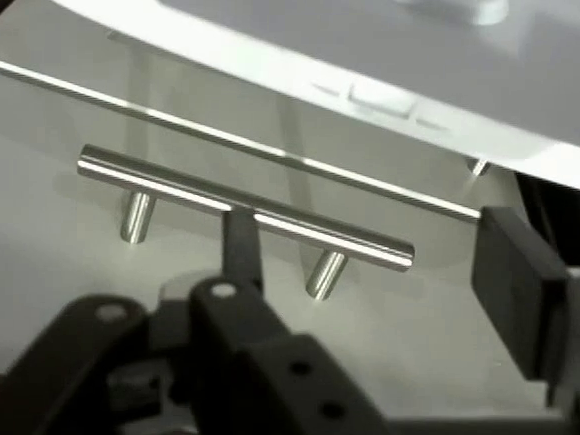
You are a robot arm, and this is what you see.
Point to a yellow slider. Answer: yellow slider not visible
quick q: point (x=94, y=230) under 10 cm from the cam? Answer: no
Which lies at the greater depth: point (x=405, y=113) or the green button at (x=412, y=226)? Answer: not found
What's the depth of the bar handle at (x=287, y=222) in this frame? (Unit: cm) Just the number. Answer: 26.8
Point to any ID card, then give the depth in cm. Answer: not in the image
